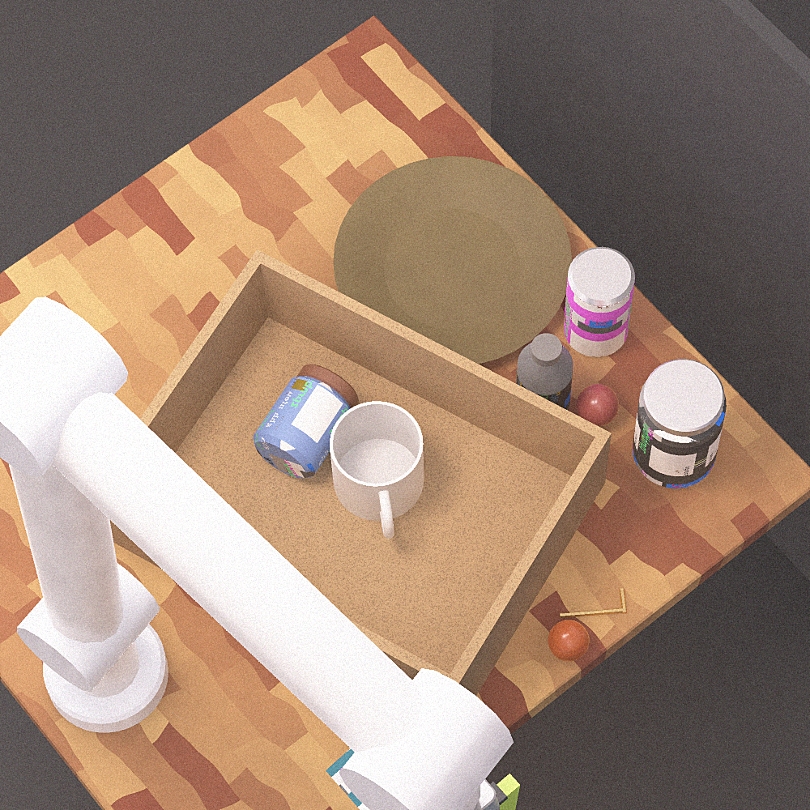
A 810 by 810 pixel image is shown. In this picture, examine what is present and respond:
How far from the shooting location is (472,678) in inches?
99.42

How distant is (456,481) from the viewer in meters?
2.685

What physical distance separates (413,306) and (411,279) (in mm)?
32

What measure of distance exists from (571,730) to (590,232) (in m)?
0.618

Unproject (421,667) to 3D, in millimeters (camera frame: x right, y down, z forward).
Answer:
(15, 241, 2478)

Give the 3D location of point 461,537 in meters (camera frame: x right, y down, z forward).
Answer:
(0.056, 0.131, 2.659)

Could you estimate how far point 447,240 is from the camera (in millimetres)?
2800

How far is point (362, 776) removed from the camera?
196.5 centimetres

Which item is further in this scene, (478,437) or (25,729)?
(25,729)

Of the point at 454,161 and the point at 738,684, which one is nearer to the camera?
the point at 454,161

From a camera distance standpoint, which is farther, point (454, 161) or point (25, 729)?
point (25, 729)

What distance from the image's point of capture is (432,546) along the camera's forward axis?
2655 mm

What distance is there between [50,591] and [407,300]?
616mm

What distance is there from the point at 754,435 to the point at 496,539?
285mm

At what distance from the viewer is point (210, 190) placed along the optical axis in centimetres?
283.5

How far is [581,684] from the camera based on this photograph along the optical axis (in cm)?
336.9

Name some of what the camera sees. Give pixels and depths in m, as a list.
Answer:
- plate [456, 254]: 2.793 m
- mug [377, 462]: 2.691 m

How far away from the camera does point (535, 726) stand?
3.347 meters
